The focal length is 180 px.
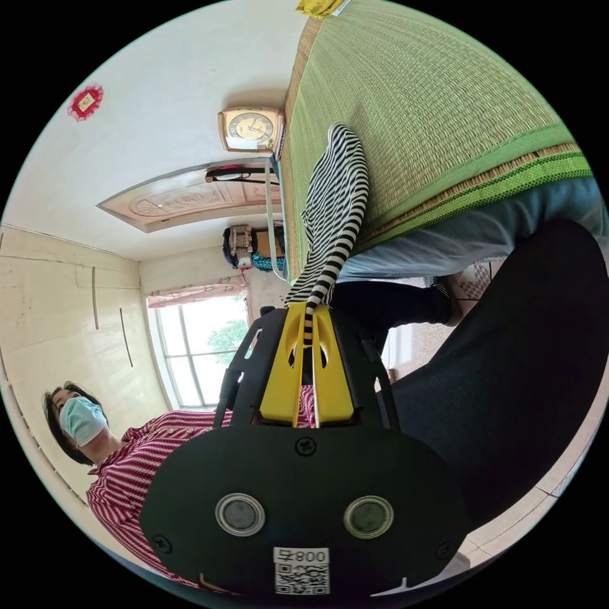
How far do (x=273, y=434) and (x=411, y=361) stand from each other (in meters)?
0.838

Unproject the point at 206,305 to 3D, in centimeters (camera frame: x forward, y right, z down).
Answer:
(275.0, -171.5, -5.2)

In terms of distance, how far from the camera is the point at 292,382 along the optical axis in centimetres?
7.0

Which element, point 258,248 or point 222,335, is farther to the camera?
point 222,335

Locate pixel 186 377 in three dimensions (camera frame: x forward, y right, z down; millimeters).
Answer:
(2898, -2403, 1363)

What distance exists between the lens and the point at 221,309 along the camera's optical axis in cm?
280.4

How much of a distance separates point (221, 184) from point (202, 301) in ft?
6.250

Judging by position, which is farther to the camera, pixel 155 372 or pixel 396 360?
pixel 155 372

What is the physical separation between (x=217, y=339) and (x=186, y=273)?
4.083 ft

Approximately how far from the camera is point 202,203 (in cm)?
143.2

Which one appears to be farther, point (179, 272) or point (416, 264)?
point (179, 272)

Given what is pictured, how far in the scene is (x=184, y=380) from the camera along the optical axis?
2.899m

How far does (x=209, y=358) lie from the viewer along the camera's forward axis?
291.3 cm

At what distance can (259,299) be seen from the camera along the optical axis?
2801mm

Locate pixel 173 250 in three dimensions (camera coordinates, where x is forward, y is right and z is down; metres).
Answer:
(2.278, -2.135, -0.930)

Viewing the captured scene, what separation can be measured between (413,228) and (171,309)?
3.606 meters

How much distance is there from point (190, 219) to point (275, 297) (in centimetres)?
169.1

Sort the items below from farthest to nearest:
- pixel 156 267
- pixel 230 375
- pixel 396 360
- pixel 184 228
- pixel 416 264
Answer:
pixel 156 267 > pixel 184 228 > pixel 396 360 > pixel 416 264 > pixel 230 375

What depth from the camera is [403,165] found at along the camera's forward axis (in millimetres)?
105

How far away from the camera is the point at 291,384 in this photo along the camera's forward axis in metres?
0.070

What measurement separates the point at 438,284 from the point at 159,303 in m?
3.513

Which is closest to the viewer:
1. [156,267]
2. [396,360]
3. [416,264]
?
[416,264]

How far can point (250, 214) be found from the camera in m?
1.780
